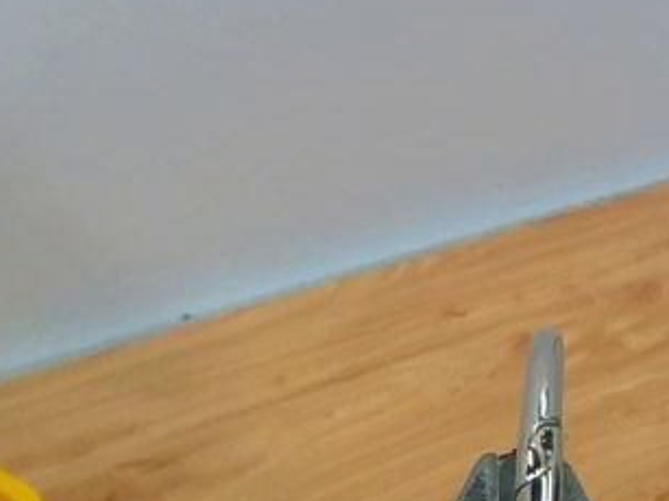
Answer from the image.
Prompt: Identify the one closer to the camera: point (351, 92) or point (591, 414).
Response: Looking at point (351, 92) and point (591, 414), what sits nearer the lens is point (591, 414).

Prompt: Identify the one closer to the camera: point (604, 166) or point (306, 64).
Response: Looking at point (604, 166) and point (306, 64), what sits nearer the lens is point (306, 64).

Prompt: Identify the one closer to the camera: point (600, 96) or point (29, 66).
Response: Looking at point (600, 96) and point (29, 66), what sits nearer the lens is point (29, 66).

